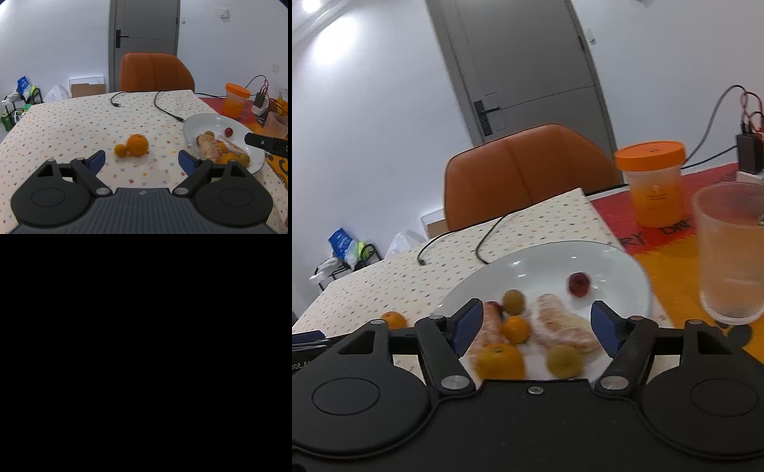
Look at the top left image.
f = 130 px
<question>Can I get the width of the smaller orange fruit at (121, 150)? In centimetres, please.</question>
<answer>It's about 2.5 cm across.</answer>
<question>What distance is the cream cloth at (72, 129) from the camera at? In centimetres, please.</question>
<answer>I'd say 30.3 cm.</answer>
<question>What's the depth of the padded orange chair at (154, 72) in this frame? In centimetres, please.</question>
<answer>It's about 69.4 cm away.</answer>
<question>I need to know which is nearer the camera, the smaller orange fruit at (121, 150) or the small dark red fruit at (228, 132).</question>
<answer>The smaller orange fruit is closer.</answer>
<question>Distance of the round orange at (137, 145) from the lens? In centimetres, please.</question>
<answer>The depth is 23.3 cm.</answer>
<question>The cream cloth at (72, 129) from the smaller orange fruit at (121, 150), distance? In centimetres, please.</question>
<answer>About 15.6 cm, straight-line.</answer>
